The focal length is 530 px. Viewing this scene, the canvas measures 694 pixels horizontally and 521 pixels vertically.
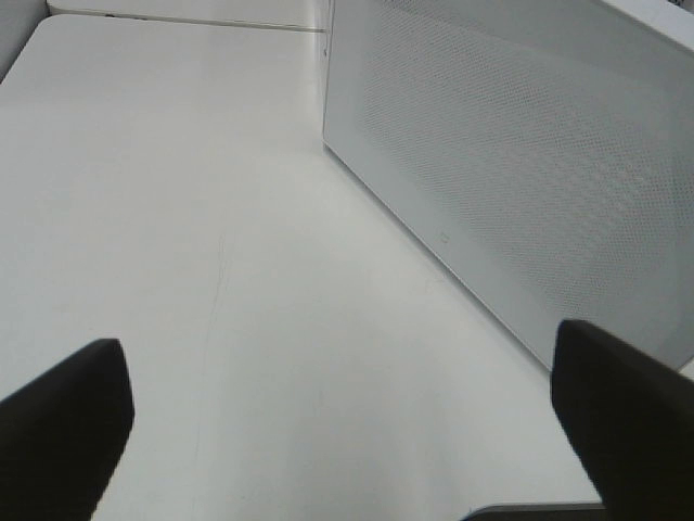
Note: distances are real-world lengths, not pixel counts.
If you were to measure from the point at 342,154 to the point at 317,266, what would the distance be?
133mm

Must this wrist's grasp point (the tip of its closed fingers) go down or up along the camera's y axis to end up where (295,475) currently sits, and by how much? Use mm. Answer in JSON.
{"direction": "down", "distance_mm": 120}

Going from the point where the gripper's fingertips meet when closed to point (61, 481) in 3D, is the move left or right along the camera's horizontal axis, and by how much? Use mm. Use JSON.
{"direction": "left", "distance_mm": 49}

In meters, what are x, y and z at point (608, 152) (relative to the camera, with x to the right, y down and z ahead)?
(0.144, -0.046, 0.295)

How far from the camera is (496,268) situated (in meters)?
0.410

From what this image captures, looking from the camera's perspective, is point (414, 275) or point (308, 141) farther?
point (308, 141)

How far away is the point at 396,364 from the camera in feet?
1.310

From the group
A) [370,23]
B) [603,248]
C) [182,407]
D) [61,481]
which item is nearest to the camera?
[61,481]

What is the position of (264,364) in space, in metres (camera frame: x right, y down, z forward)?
(-0.059, 0.093, 0.390)

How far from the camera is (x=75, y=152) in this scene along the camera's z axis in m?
0.516

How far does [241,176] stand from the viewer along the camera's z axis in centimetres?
51.6

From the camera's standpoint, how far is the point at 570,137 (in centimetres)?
31.1

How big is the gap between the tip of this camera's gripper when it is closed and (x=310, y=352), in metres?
0.285

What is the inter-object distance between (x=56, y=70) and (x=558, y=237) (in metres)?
0.554

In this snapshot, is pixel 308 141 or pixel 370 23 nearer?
pixel 370 23

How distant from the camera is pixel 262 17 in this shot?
712mm

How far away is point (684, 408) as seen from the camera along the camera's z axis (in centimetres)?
8.2

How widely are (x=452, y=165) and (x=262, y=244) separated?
17.4cm

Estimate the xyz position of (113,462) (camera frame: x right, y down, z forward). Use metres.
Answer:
(-0.048, 0.047, 0.113)

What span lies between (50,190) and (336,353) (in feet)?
0.979

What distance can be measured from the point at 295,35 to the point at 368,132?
285 mm

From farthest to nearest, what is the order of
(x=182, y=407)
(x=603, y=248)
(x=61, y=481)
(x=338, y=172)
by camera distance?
(x=338, y=172)
(x=182, y=407)
(x=603, y=248)
(x=61, y=481)

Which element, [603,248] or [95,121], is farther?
[95,121]

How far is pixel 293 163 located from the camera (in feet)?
1.751

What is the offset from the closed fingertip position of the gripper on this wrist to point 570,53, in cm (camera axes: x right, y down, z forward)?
(12.2, -13.0, 17.1)

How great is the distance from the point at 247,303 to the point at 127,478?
143 mm

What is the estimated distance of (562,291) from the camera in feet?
1.187
